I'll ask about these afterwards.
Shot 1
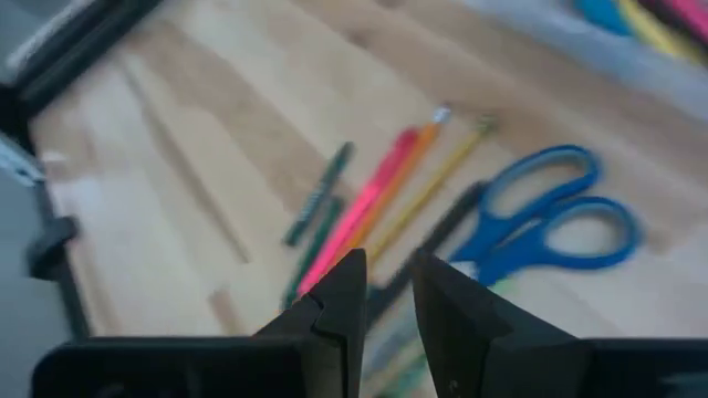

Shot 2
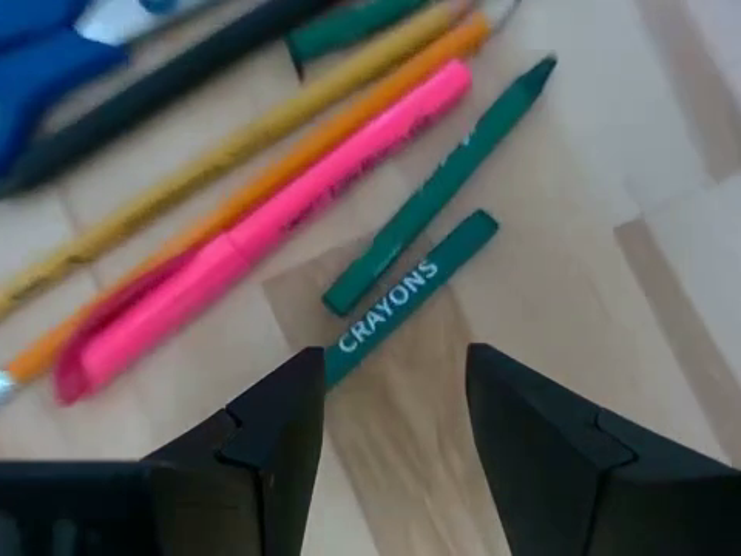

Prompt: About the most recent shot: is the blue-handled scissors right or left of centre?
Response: left

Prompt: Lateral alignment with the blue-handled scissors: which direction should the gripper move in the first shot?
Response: right

